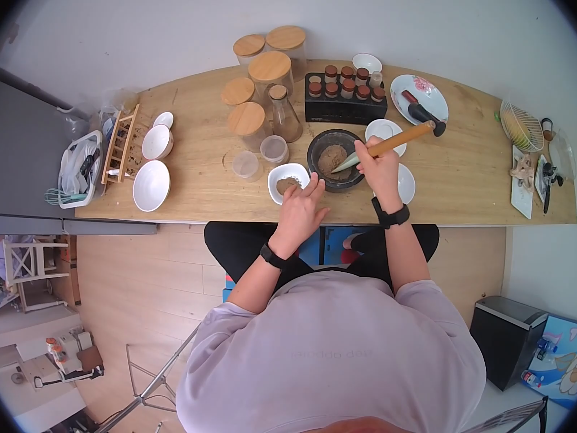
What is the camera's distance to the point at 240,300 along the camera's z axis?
40.0 centimetres

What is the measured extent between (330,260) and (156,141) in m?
0.947

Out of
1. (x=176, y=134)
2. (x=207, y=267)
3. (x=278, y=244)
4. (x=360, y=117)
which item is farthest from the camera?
(x=207, y=267)

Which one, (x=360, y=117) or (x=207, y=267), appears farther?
(x=207, y=267)

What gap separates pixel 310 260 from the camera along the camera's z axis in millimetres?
1093

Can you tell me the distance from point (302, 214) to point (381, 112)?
1.157 feet

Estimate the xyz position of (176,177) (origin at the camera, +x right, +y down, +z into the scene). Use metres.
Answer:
(-0.333, -0.117, 0.595)

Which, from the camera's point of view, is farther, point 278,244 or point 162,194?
point 162,194

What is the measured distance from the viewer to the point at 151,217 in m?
0.598

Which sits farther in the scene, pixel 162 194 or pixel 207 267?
pixel 207 267

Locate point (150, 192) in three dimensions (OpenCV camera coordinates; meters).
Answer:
(-0.389, -0.068, 0.538)

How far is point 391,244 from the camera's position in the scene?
1.266 feet

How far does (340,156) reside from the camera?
0.501 m

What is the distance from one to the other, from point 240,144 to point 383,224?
42.8 centimetres

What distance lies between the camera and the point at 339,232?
1114 millimetres

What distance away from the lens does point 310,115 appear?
54.9 cm

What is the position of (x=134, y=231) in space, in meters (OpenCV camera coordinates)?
(-1.096, 0.104, 1.293)

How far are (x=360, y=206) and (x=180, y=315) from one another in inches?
56.85

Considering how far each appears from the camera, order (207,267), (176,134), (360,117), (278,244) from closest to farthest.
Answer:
(278,244), (360,117), (176,134), (207,267)

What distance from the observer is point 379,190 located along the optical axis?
14.26 inches

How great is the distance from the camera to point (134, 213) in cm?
59.9

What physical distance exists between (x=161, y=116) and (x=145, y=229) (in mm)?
1003

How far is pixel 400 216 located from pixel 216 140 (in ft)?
1.716
